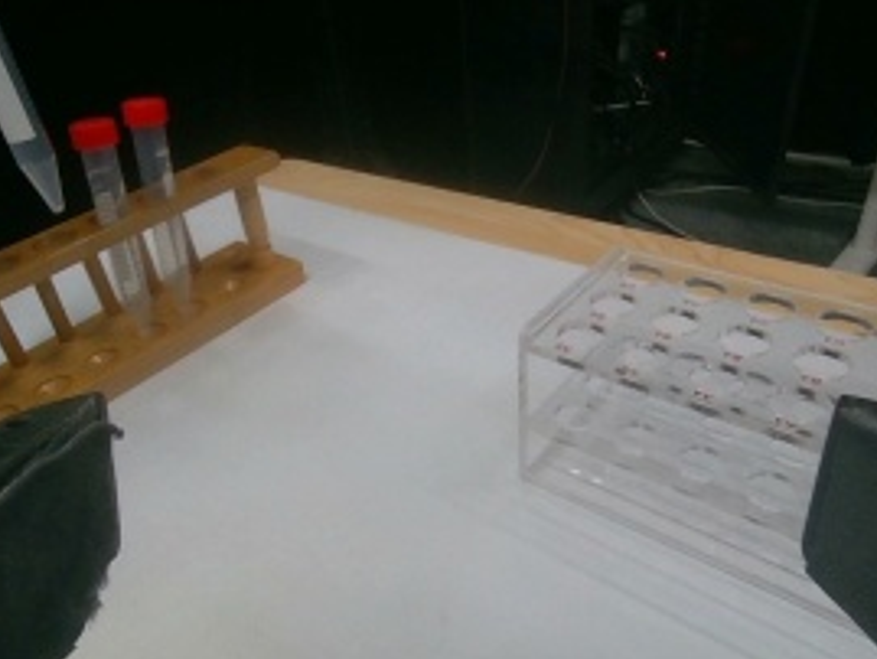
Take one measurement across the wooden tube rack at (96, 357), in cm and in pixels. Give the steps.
Real size ≈ 9.0 cm
Edge pixels: (40, 232), (112, 397)
Size in pixels = √((112 − 40)² + (397 − 232)²) = 180 px
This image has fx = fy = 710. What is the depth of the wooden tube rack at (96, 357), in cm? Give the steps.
Distance from the camera = focal length × real size ÷ size in pixels = 710 × 9.0 ÷ 180 = 35.5 cm
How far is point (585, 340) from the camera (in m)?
0.251
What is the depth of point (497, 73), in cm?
147.5
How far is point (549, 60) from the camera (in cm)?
145.2
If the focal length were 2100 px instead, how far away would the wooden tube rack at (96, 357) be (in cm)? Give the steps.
Distance from the camera = focal length × real size ÷ size in pixels = 2100 × 9.0 ÷ 180 = 105.0 cm
